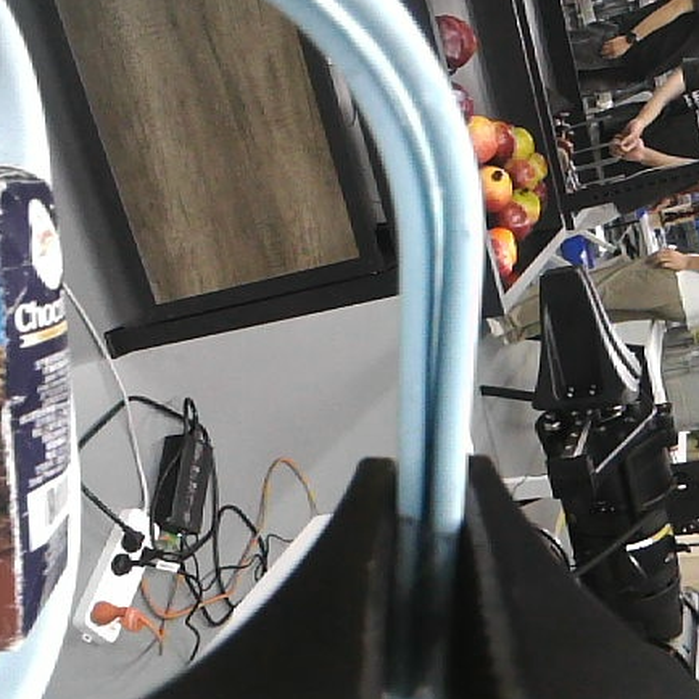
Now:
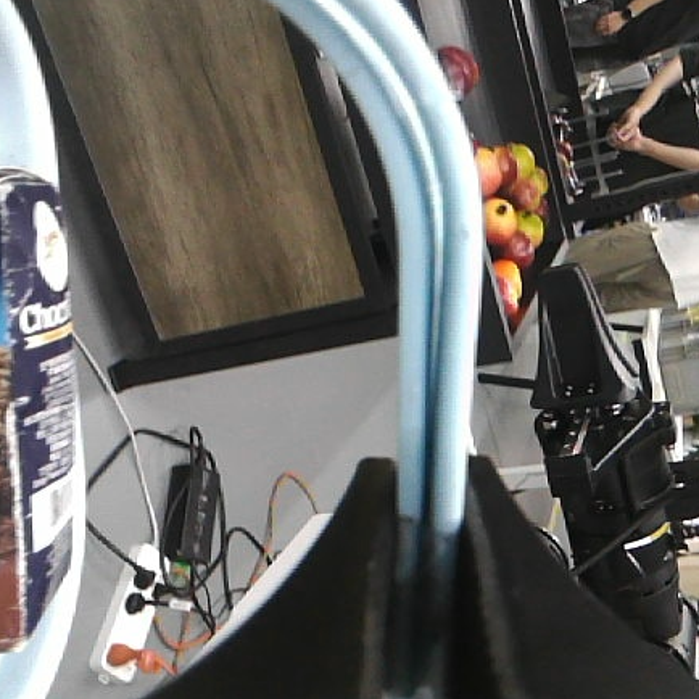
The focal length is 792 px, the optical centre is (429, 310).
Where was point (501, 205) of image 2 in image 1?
[497, 171]
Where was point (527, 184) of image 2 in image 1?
[525, 164]
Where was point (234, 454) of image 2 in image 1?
[228, 430]
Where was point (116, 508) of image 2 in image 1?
[108, 471]
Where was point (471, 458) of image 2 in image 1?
on the gripper
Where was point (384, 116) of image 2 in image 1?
moved
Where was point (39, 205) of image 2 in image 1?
moved
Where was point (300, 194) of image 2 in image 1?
[297, 154]
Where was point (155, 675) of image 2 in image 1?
[140, 635]
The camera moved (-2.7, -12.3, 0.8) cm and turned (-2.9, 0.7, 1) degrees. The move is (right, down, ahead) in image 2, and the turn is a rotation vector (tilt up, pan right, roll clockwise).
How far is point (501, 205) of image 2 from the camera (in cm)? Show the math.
Match in image 1: (497, 171)
Lens distortion: small
With the camera's turn undone = (497, 171) rotated by (2.9, -0.7, -1) degrees = (485, 128)
Parallax in y = 128 - 205 = -77 px
Pixels from centre = 128 - 310 = -182 px
Depth = (focal length * move down - pixels from centre * move ahead) / parallax = (792 * (-12.3) - (-182) * 0.8) / (-77) = (-9741.6 - (-145.6)) / (-77) = -9596 / (-77) = 124.6 cm
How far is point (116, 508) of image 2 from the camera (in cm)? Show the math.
Match in image 1: (108, 471)
Lens distortion: small
With the camera's turn undone = (108, 471) rotated by (2.9, -0.7, -1) degrees = (102, 436)
Parallax in y = 436 - 508 = -72 px
Pixels from centre = 436 - 310 = 126 px
Depth = (focal length * move down - pixels from centre * move ahead) / parallax = (792 * (-12.3) - 126 * 0.8) / (-72) = (-9741.6 - 100.8) / (-72) = -9842.4 / (-72) = 136.7 cm
